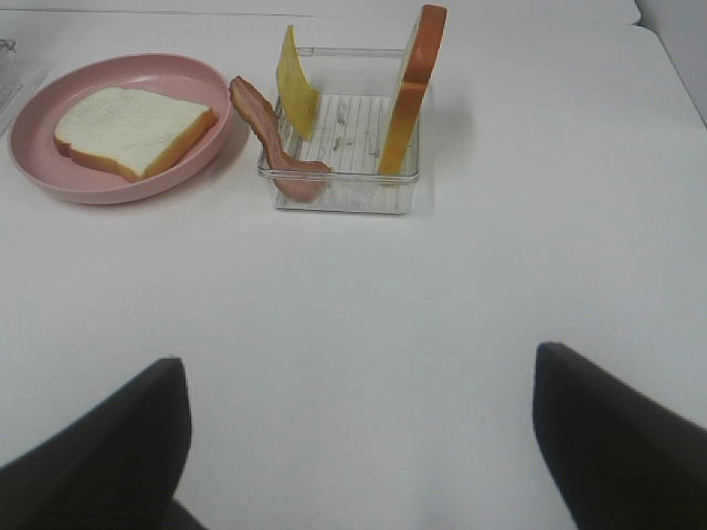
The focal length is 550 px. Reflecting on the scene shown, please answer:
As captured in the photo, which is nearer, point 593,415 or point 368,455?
point 593,415

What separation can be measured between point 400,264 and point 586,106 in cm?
28.2

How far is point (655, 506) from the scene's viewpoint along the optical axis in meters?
0.078

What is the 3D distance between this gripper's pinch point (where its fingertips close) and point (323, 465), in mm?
246

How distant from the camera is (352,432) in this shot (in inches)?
13.96

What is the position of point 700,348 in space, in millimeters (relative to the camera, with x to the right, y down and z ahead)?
(242, 73, 388)

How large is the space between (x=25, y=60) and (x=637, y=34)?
2.335 ft

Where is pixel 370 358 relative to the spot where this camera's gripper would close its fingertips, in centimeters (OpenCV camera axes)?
(1.2, 4.9, 26.8)

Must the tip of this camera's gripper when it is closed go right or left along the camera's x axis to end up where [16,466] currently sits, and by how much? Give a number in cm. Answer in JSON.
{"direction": "left", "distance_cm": 4.7}

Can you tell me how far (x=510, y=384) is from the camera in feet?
1.223

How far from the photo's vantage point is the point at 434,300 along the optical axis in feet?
1.371

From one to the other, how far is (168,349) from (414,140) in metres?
0.262

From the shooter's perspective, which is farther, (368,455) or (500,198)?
(500,198)

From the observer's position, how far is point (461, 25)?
0.673 m

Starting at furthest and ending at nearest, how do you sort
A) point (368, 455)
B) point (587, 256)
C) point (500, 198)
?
point (500, 198) → point (587, 256) → point (368, 455)

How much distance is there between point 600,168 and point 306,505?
382 millimetres

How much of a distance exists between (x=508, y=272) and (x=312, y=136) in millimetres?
236

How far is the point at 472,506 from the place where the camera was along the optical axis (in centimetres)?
32.5

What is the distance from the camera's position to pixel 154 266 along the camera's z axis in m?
0.447

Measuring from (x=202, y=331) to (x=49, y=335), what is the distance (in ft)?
0.367

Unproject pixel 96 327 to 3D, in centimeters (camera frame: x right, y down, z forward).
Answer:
(-18.9, 6.1, 41.1)

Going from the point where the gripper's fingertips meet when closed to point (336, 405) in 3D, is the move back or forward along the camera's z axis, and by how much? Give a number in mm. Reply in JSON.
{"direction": "forward", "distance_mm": 246}

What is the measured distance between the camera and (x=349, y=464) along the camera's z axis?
1.122ft

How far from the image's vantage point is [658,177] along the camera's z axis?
1.635 ft

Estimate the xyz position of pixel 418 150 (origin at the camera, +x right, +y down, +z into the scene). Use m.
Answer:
(0.055, -0.079, 0.468)

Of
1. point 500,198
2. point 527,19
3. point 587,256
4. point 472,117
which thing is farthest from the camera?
point 527,19

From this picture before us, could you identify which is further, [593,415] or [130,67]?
[130,67]
